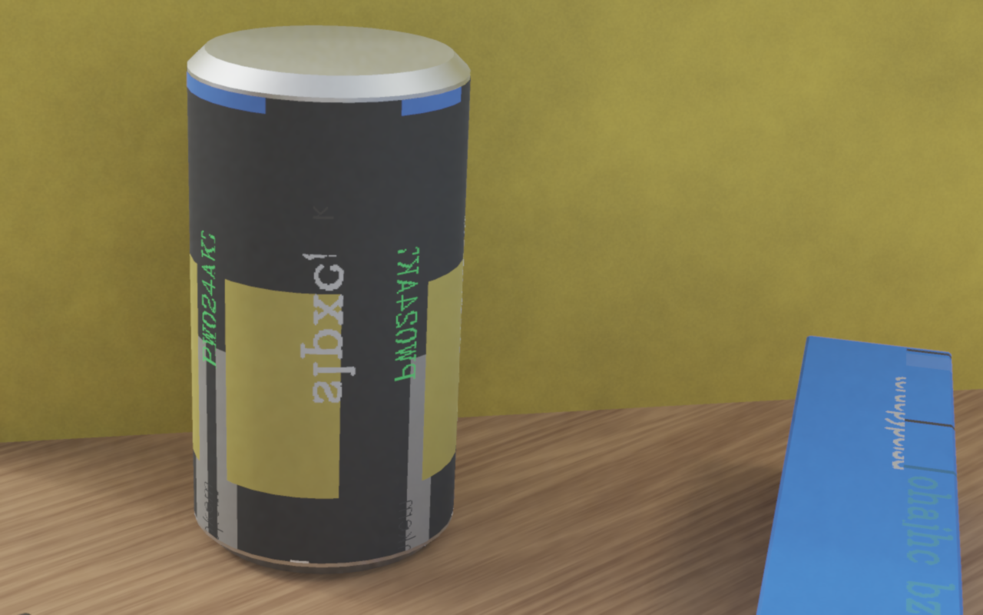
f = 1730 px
How far into the scene is the can at 326,291, counting from the camera (centimetres)? Digits only.
39.0

Distance of the point at 126,234 from the lens (centimetres)? Digits only.
46.9

From where this photo was taken, how far away is the point at 790,406 (centimetres)? Digits only.
53.0

Next: the point at 317,530 or the point at 647,6, which is closer to the camera?
point at 317,530

Quick one: depth of the point at 768,470 (centimetres)? Digits only.
48.6

Estimate the camera's range to the point at 599,134. Report lengths in centimetres. Digits only.
49.1

Distance between the can at 326,291 and the point at 126,234 please
Report lengths in centimetres. Digits only.
10.2

Report the depth value at the point at 470,234. Report lengths in centimetres. Digits only.
49.2

